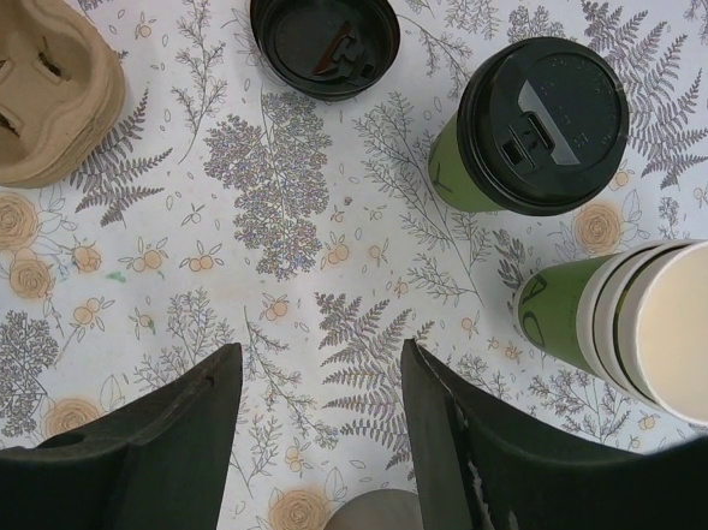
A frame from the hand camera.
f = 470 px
the black lid at [543, 125] horizontal side vs hand: right
the black lid at [543, 125] depth along approach from the fingertips (centimeters): 13.2
forward TCP travel left to the brown cardboard cup carrier (centimeters): 20.4
the brown cardboard cup carrier horizontal side vs hand: left
